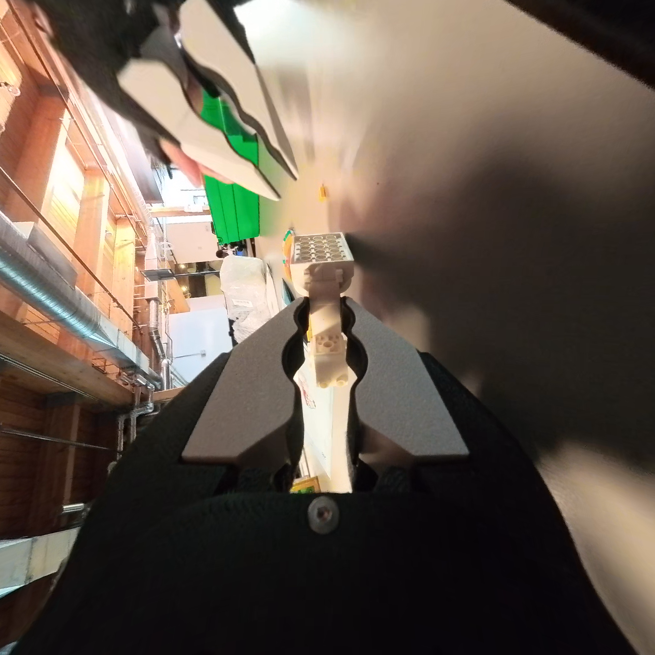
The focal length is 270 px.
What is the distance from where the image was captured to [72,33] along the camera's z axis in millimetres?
142

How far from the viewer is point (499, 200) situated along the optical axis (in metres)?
0.07

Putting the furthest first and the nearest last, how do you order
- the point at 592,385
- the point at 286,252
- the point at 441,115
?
the point at 286,252, the point at 441,115, the point at 592,385

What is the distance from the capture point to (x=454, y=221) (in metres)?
0.09

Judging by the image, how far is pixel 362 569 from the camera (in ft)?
0.14

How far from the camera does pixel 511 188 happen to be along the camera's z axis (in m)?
0.07

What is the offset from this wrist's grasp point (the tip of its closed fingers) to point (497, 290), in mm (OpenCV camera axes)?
(47, 5, -75)

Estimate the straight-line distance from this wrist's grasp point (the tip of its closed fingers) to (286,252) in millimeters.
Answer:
210

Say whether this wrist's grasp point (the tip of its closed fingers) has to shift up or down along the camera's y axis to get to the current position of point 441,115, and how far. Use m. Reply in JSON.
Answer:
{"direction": "up", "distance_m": 0.051}

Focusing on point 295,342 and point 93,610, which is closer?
point 93,610

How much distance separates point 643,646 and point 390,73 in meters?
0.18

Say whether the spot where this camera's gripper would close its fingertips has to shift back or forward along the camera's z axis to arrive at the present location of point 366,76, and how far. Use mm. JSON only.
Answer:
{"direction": "back", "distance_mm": 30}

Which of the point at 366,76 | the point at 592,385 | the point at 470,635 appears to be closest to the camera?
the point at 470,635

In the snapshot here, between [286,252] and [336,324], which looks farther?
[286,252]

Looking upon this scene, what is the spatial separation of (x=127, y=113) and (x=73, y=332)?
418.4 cm

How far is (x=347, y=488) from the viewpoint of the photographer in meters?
0.26

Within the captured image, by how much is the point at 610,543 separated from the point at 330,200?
0.20 meters

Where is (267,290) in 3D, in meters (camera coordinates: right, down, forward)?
(-0.151, -0.094, 0.691)

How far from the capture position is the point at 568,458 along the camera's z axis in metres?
0.07

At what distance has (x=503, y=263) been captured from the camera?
2.92 inches

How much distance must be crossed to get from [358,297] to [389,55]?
0.352 ft

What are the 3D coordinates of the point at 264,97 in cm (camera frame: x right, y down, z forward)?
(-4.0, -14.5, 17.3)

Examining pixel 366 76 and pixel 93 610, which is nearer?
pixel 93 610

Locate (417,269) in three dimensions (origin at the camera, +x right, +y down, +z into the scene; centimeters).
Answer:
(3.6, -2.3, 10.9)

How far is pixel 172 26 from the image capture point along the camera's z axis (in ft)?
0.53

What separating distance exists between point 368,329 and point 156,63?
0.19 metres

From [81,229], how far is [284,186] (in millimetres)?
6399
